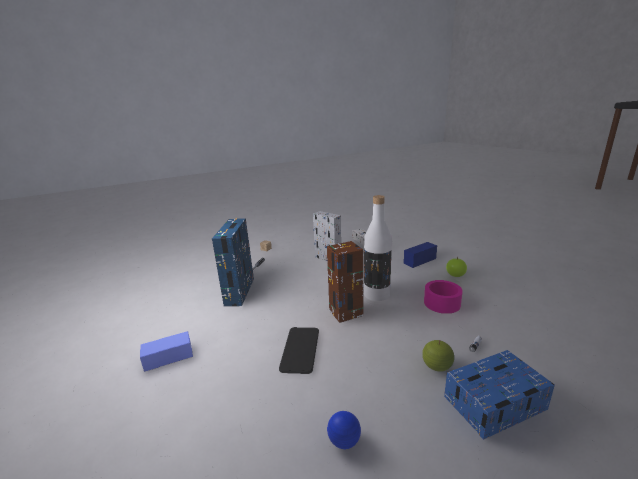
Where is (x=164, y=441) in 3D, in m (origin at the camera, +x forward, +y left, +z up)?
(0.606, 0.272, -0.356)

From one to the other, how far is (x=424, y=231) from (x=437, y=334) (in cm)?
71.8

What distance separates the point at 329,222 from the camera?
3.868ft

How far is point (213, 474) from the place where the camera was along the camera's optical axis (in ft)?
1.80

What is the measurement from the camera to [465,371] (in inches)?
25.38

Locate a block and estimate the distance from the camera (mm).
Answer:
(420, 254), 1169 mm

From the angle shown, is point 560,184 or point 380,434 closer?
point 380,434

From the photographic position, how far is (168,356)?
0.78 meters

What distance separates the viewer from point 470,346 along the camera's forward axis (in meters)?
0.78

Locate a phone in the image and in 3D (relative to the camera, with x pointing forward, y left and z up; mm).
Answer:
(299, 351), at (795, 45, -259)

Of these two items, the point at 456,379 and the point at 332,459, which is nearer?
the point at 332,459

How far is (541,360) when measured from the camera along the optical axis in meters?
0.74

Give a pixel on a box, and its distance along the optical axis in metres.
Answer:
(497, 393), 0.594 metres

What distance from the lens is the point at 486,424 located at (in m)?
0.57

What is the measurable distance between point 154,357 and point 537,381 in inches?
30.47

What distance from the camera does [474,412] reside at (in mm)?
592

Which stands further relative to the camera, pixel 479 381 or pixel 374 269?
pixel 374 269

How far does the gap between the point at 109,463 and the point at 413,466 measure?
1.642ft

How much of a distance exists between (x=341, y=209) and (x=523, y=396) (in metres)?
1.34

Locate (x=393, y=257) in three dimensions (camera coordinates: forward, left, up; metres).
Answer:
(1.252, -0.271, -0.067)
